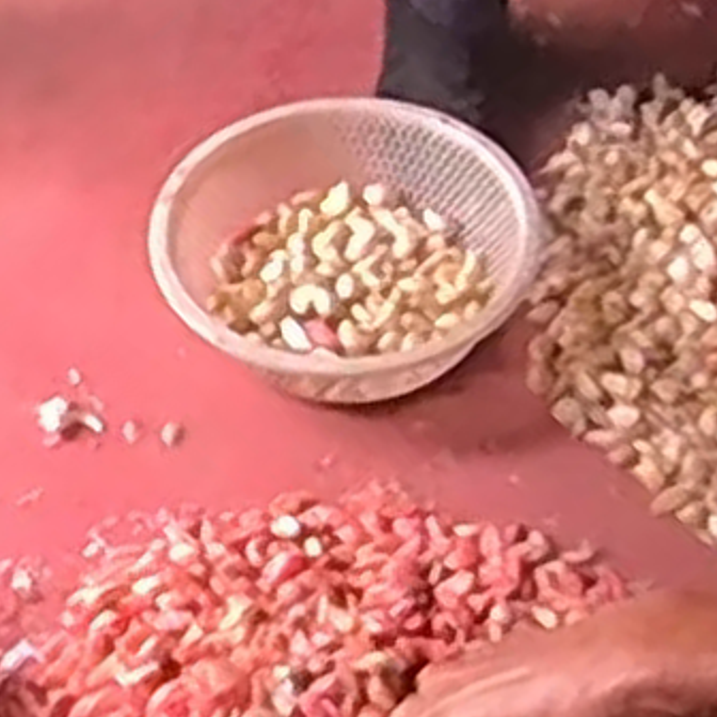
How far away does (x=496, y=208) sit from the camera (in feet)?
3.888

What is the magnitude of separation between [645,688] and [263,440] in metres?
0.629

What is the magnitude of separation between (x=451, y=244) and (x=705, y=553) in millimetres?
314

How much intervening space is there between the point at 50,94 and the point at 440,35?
1.212 ft

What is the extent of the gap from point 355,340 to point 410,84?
0.252m

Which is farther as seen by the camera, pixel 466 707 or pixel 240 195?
pixel 240 195

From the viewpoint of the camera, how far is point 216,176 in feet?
3.800

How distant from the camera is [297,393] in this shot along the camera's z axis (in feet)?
3.583

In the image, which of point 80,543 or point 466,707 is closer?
point 466,707

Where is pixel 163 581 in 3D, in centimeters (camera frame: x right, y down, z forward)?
(-12.5, 14.2, 97.5)

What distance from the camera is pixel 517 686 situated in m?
0.511

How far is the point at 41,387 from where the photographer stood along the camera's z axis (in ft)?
3.655

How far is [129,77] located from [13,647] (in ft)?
1.867

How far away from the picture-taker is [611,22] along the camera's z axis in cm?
139.2

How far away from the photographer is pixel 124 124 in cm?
132.4

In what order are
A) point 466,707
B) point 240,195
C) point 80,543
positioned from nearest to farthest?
point 466,707 < point 80,543 < point 240,195

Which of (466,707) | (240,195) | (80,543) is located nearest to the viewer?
(466,707)

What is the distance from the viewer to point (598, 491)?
1052mm

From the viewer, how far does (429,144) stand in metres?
1.197

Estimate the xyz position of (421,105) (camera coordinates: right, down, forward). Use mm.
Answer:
(50, -201, 1181)

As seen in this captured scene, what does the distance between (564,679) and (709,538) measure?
0.550m

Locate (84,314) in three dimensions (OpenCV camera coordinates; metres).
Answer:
(-0.211, -0.034, 1.154)
